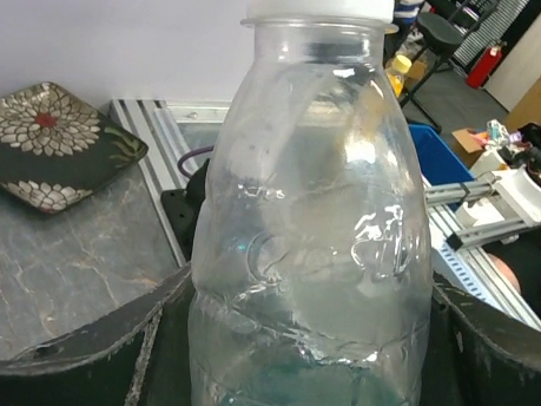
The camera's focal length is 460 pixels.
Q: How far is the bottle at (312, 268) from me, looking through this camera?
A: Roughly 8.5 cm.
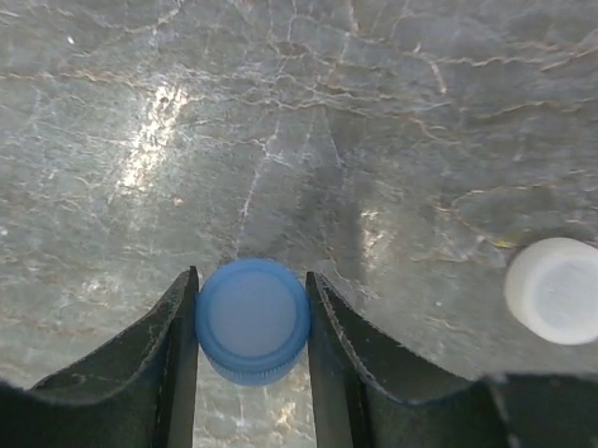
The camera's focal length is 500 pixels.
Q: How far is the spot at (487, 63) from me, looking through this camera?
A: Roughly 15.6 cm.
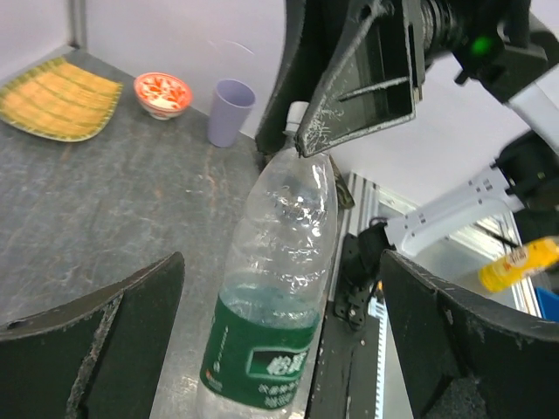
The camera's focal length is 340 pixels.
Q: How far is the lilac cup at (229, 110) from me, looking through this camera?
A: Roughly 67.5 cm.
